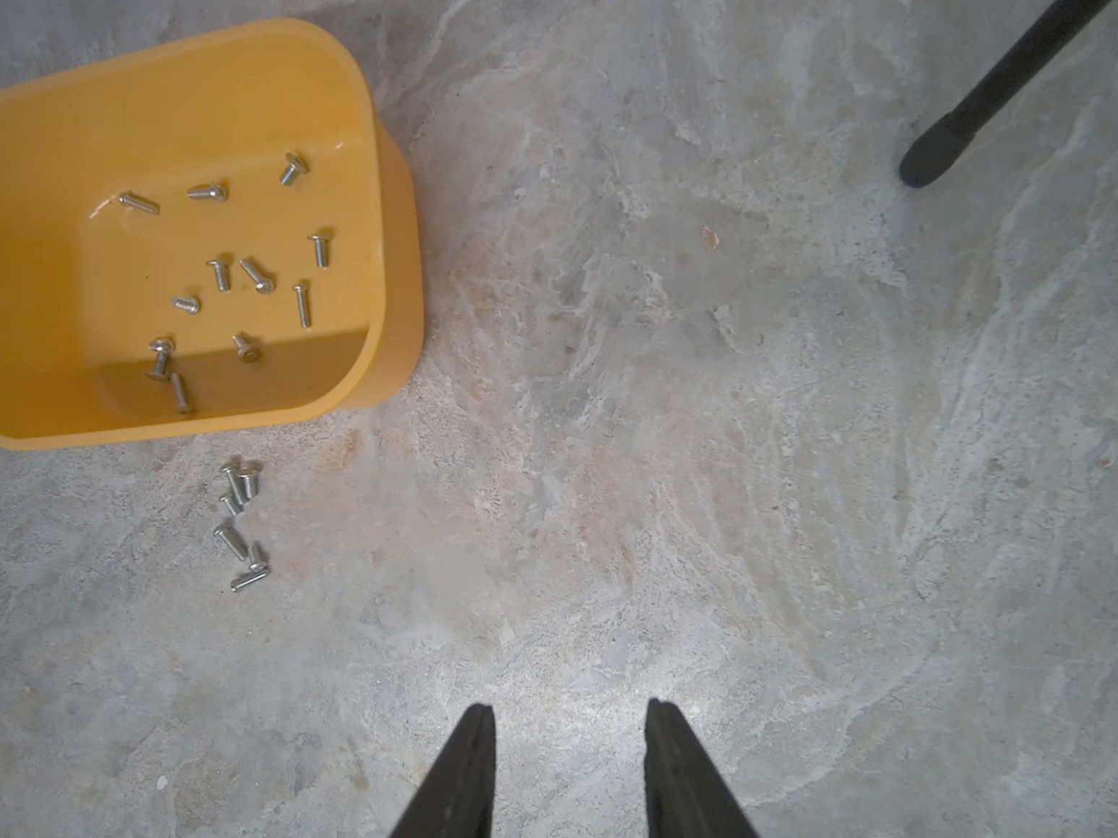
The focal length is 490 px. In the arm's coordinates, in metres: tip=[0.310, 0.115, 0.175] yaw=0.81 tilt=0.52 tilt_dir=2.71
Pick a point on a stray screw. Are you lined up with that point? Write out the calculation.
Stray screw: at (163, 346)
Spot straight below the gripper: (629, 558)
Gap right in the picture ≈ -0.282 m
Gap up in the picture ≈ 0.111 m
Picture right, in the arm's axes = (cos(yaw), sin(yaw)) = (cos(0.81), sin(0.81)) = (0.689, 0.724)
Picture up, in the arm's axes = (-sin(yaw), cos(yaw)) = (-0.724, 0.689)
Move = gap right × picture right + gap up × picture up = -0.282 × (0.689, 0.724) + 0.111 × (-0.724, 0.689) = (-0.275, -0.128) m
Goal = tip + move = (0.310, 0.115) + (-0.275, -0.128) = (0.035, -0.013) m
Length of the move = √((-0.275)² + (-0.128)²) = 0.303 m
Lined up (within 0.02 m)? 0.303 ≥ 0.02, so no
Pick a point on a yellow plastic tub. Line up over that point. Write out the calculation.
Yellow plastic tub: at (61, 271)
Spot straight below the gripper: (629, 558)
Gap right in the picture ≈ -0.345 m
Gap up in the picture ≈ 0.153 m
Picture right, in the arm's axes = (cos(yaw), sin(yaw)) = (cos(0.81), sin(0.81)) = (0.689, 0.724)
Picture up, in the arm's axes = (-sin(yaw), cos(yaw)) = (-0.724, 0.689)
Move = gap right × picture right + gap up × picture up = -0.345 × (0.689, 0.724) + 0.153 × (-0.724, 0.689) = (-0.348, -0.144) m
Goal = tip + move = (0.310, 0.115) + (-0.348, -0.144) = (-0.038, -0.029) m
Length of the move = √((-0.348)² + (-0.144)²) = 0.377 m
Lined up already (within 0.02 m)? 0.377 ≥ 0.02, so no
